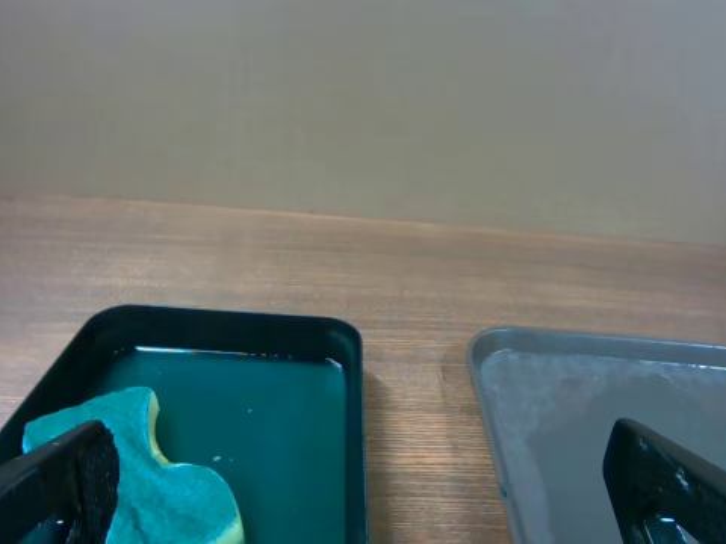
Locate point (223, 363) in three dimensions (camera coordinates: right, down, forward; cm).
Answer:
(-10.2, 6.6, 35.5)

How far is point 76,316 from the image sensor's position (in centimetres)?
39.5

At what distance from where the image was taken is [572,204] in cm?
61.0

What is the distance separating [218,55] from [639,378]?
503 millimetres

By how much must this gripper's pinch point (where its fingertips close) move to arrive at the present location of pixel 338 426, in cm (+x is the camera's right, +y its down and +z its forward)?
(-1.5, 6.5, 21.9)

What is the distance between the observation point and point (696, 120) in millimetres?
555

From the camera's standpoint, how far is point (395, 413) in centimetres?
33.6

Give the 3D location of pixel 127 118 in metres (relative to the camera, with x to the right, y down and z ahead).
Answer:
(-0.265, -0.173, 0.549)

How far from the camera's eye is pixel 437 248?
22.22 inches

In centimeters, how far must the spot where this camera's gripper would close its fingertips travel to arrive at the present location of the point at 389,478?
21.3

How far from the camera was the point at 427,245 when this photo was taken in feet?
1.87

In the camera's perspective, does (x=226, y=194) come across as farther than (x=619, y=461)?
Yes

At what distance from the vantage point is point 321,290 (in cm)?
46.4

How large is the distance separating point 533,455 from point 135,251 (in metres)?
0.41

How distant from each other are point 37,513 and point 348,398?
0.27 meters

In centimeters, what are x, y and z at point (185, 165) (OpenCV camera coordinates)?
(-21.0, -12.6, 58.0)

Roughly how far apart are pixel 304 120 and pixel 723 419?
47.5 cm

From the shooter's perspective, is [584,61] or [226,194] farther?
[226,194]

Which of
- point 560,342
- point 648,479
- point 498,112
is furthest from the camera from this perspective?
point 498,112

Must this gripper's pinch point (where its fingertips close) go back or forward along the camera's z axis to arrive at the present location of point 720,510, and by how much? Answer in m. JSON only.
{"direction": "back", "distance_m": 0.029}

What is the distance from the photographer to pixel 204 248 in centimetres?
51.4

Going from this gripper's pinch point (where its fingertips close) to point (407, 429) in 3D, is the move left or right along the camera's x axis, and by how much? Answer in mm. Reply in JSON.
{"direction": "right", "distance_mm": 30}

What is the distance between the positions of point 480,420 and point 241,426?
6.28 inches

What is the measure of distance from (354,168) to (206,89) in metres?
0.18

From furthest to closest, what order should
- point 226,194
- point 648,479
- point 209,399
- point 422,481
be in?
point 226,194 → point 209,399 → point 422,481 → point 648,479

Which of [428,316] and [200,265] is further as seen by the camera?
[200,265]

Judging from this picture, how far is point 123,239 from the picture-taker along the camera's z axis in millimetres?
514
